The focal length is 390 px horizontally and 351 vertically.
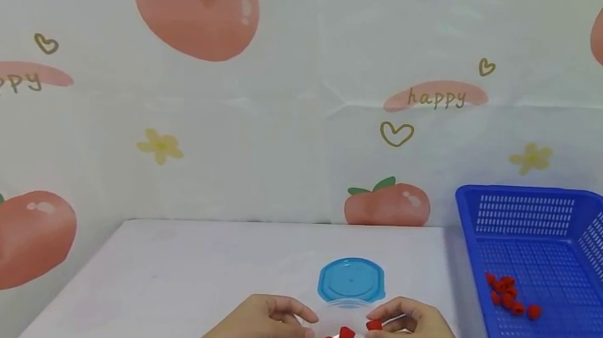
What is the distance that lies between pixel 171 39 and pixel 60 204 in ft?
1.208

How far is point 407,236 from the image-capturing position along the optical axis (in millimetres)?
701

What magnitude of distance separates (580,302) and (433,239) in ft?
0.825

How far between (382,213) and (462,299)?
8.43 inches

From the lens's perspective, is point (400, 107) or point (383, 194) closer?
point (400, 107)

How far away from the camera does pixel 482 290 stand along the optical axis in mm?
468

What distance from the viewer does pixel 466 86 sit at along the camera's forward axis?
55.3cm

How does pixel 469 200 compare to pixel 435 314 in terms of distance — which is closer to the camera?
pixel 435 314

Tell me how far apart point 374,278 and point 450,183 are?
218mm

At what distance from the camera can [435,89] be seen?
21.85 inches

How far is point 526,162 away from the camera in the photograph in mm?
609

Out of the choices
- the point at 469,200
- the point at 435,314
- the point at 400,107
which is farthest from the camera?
the point at 469,200

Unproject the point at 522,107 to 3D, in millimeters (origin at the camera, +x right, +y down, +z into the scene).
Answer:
(343, -106, 557)

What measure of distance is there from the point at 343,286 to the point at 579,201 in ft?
1.448

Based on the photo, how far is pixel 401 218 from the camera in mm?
714

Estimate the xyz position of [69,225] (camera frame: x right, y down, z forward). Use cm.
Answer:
(-37.0, 10.0, 76.3)

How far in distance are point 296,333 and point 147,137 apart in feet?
1.366

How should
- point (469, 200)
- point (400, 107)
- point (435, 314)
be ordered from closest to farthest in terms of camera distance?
point (435, 314) → point (400, 107) → point (469, 200)

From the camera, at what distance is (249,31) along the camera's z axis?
1.823 ft

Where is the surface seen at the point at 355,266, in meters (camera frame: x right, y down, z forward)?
(0.089, 0.175, 0.647)

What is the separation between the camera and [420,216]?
70.6cm

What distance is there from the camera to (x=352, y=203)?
71.8 centimetres
